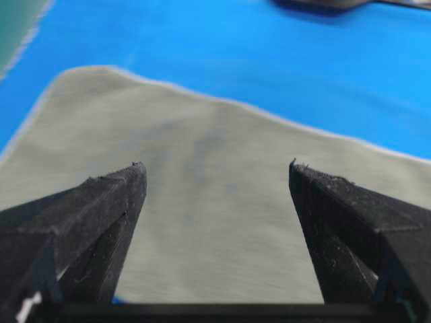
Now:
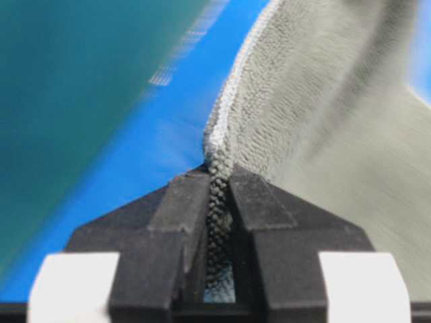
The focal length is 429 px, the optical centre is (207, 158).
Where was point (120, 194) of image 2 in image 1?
out of view
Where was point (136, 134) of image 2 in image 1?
out of view
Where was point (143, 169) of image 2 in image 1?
out of view
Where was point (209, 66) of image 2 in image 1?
[12, 116]
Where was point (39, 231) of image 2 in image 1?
out of view
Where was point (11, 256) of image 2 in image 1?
out of view
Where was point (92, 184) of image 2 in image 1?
out of view
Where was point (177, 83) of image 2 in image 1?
out of view
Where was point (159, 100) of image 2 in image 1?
out of view
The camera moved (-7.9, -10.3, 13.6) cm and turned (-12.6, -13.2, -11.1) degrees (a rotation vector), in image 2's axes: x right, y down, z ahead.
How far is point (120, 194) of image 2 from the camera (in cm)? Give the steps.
Same point in image 1: out of view, so can't triangulate
Depth by eye ≈ 27.5 cm
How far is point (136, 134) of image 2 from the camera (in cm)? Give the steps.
Same point in image 1: out of view, so can't triangulate
Depth by eye ≈ 29.5 cm
